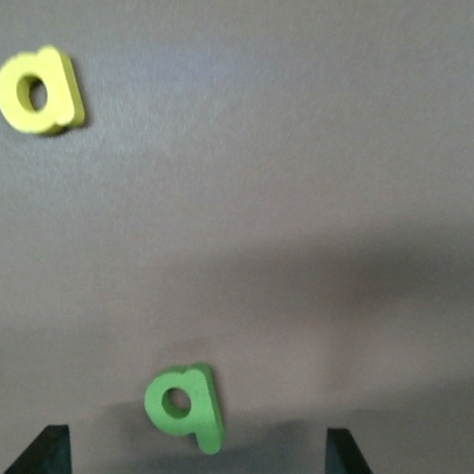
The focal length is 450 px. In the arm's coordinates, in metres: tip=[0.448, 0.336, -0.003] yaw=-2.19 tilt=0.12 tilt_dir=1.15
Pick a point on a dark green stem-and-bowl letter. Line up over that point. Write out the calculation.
Dark green stem-and-bowl letter: at (184, 406)
Spot straight below the gripper: (202, 440)
Offset right in the image ≈ -0.007 m
Offset up in the image ≈ 0.011 m
Image right, in the arm's axes = (cos(yaw), sin(yaw)) = (cos(-2.19), sin(-2.19)) = (-0.580, -0.814)
Image up, in the arm's axes = (-sin(yaw), cos(yaw)) = (0.814, -0.580)
Move = offset right × image right + offset up × image up = -0.007 × (-0.580, -0.814) + 0.011 × (0.814, -0.580) = (0.013, -0.001) m
Target = tip + move = (0.448, 0.336) + (0.013, -0.001) = (0.461, 0.335) m
Distance to move = √(0.013² + (-0.001)²) = 0.013 m
Lined up before moving (within 0.02 m)? 0.013 < 0.02, so yes
